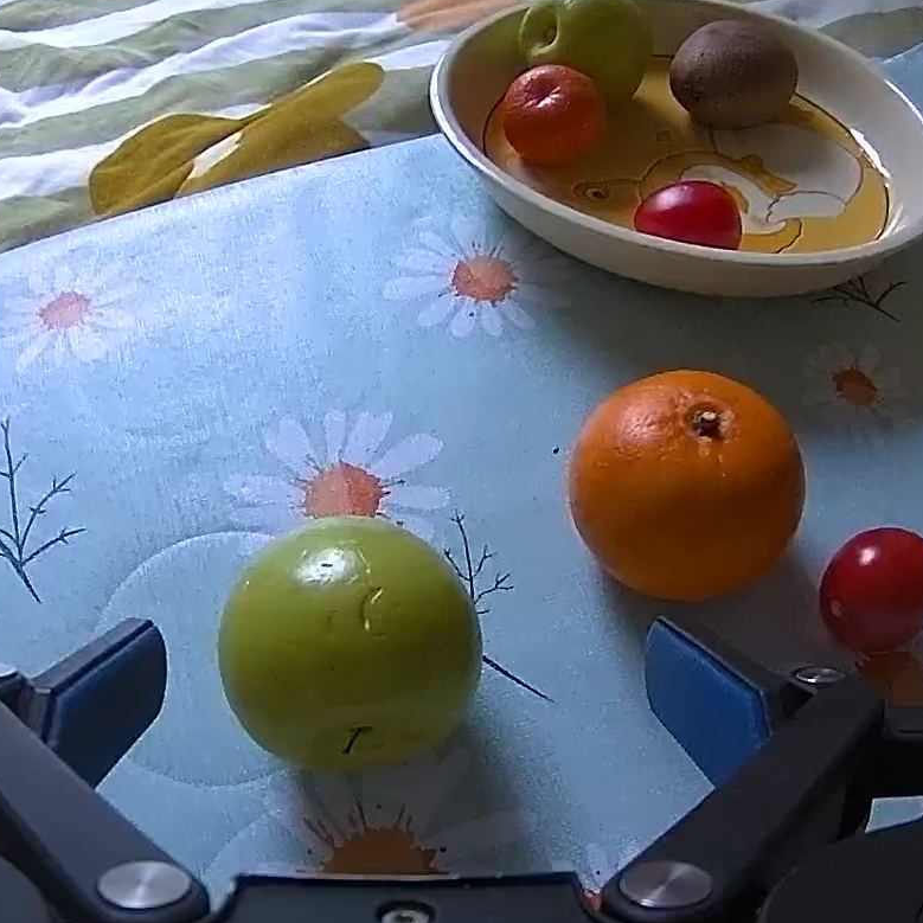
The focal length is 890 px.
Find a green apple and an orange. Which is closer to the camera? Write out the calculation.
Green apple: pixel (350, 627), depth: about 15.9 cm
Orange: pixel (686, 467), depth: about 18.6 cm
Depths: 15.9 < 18.6
Closer: green apple
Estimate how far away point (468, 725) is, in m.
0.195
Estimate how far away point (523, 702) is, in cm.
19.8
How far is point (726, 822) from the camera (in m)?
0.069
